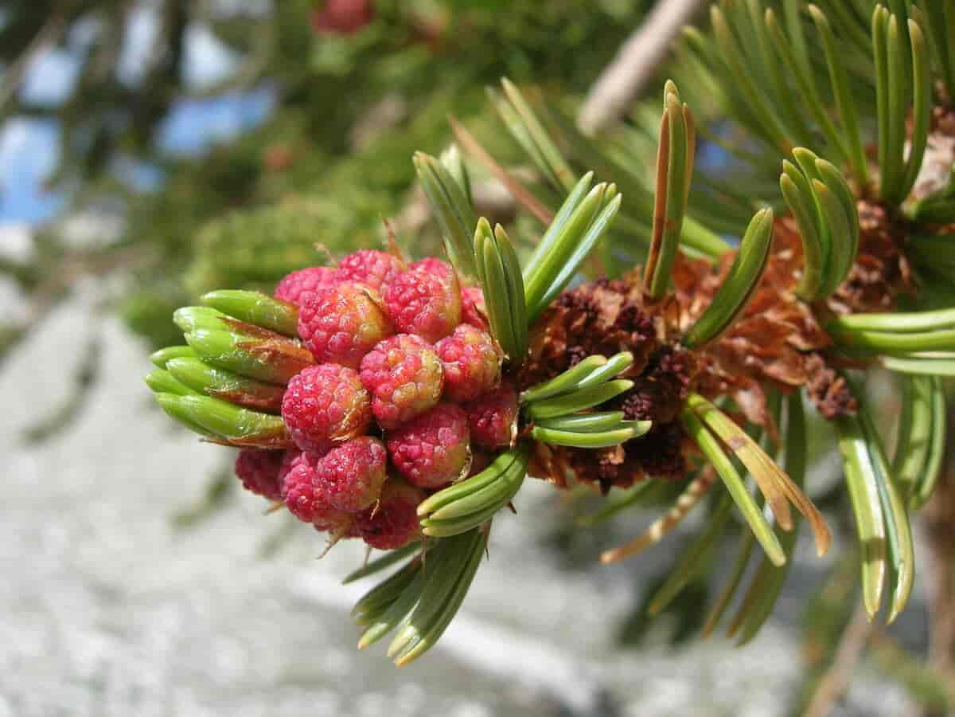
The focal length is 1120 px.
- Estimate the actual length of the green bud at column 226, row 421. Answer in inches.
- 0.6 in.
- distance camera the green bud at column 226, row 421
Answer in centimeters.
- 11.1 cm.
